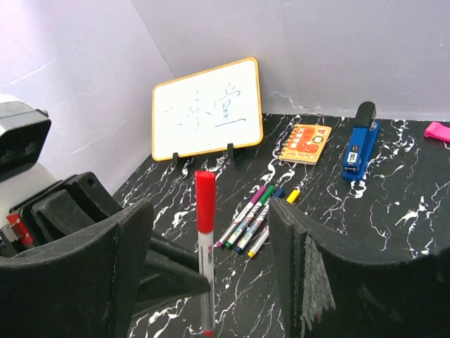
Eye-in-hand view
**Would a hand coming straight in from the right edge of the frame pass the red cap near column 205, row 179's horizontal position before reaching the yellow pen cap near column 296, row 193's?**
no

**If the red cap near column 205, row 179 were spun around to face directly away from the yellow pen cap near column 296, row 193, which side of the picture would it be facing, left or right?**
left

**Would the red cap near column 205, row 179 lead if the red cap near column 205, row 179 and the yellow pen cap near column 296, row 193 got reeled in toward the camera together?**
yes

